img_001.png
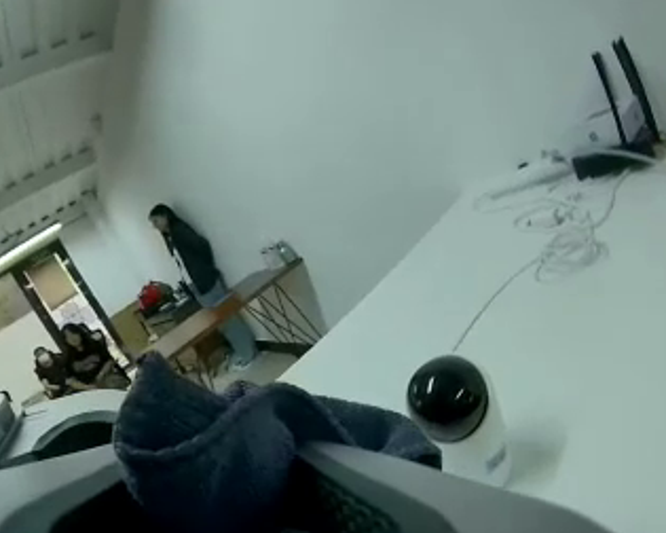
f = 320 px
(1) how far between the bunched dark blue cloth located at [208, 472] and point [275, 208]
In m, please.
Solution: 1.66 meters.
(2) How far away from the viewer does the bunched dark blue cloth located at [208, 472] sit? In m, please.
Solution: 0.06 meters.
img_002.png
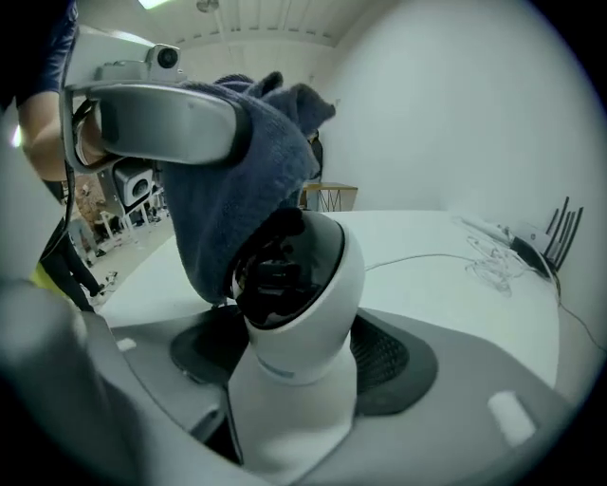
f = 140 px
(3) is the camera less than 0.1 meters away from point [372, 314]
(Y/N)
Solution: Y.
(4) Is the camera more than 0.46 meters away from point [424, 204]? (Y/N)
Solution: Y.
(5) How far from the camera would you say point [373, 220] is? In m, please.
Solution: 0.40 meters.
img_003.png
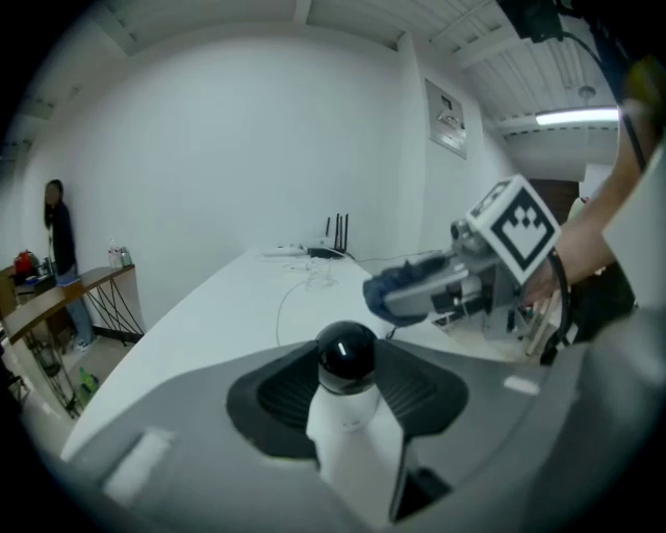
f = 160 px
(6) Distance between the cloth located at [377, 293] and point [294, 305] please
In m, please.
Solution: 0.24 meters.
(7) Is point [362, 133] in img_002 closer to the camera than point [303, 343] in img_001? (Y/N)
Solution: Y.
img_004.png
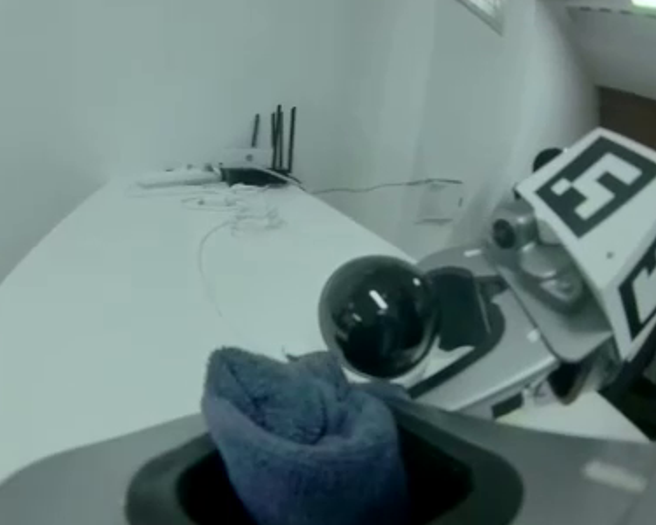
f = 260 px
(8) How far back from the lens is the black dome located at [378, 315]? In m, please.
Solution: 0.11 meters.
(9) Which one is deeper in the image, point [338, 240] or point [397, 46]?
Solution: Point [397, 46].
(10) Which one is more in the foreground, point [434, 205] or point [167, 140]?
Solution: Point [167, 140].
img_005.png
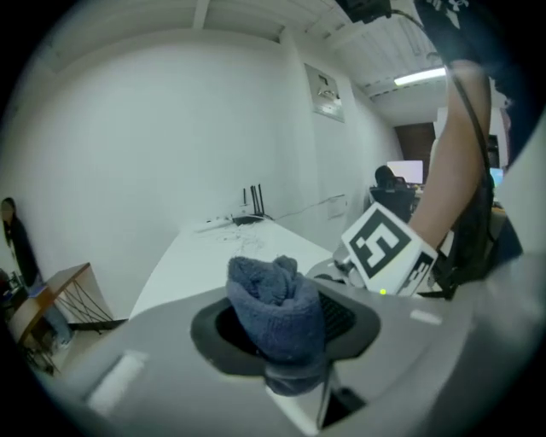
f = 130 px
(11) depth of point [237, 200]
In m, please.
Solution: 0.95 meters.
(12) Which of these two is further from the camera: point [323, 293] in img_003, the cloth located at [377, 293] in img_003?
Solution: Point [323, 293] in img_003.
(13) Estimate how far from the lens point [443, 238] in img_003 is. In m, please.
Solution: 1.02 meters.
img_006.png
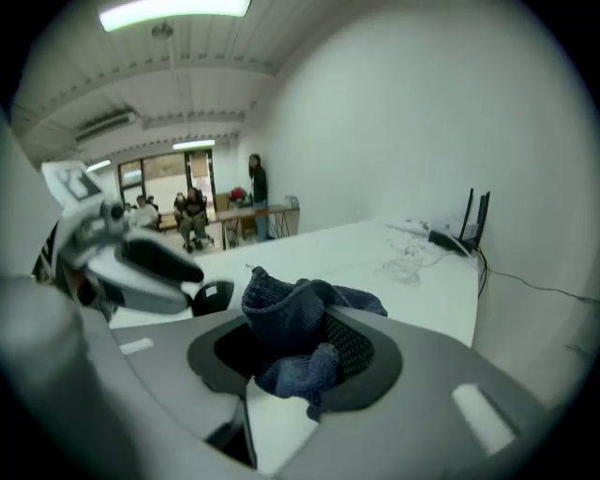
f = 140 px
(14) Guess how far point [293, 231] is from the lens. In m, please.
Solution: 1.81 meters.
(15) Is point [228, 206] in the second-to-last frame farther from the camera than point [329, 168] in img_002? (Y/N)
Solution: N.
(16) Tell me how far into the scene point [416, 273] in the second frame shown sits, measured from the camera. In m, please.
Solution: 0.19 meters.
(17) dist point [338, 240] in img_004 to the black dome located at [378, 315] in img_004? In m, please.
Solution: 0.33 meters.
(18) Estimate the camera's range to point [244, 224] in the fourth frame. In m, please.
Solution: 0.44 meters.
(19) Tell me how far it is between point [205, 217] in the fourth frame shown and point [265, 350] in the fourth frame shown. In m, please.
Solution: 0.35 meters.
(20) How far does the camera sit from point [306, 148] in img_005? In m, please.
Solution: 0.99 meters.
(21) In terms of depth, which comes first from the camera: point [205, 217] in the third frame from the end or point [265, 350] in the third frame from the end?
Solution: Point [265, 350] in the third frame from the end.
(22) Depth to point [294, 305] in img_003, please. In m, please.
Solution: 0.36 meters.
